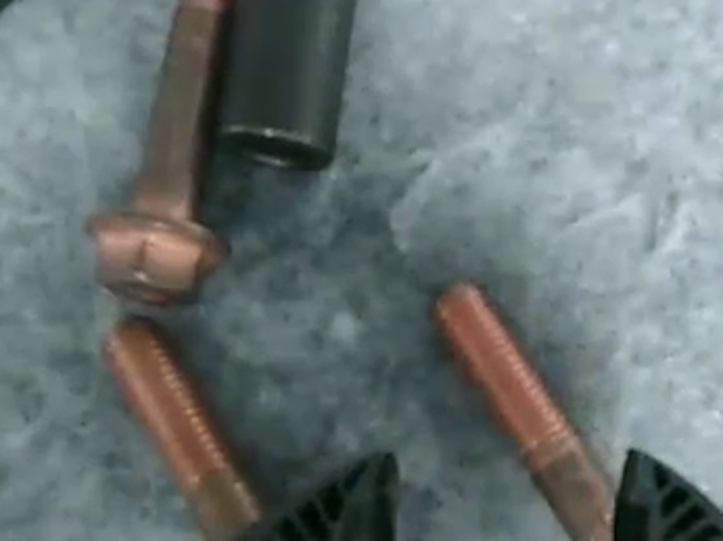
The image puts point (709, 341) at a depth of 14.2 cm.
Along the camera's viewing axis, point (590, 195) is 14.8 cm out.
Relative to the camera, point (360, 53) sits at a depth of 15.6 cm.
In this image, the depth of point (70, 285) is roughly 15.1 cm.
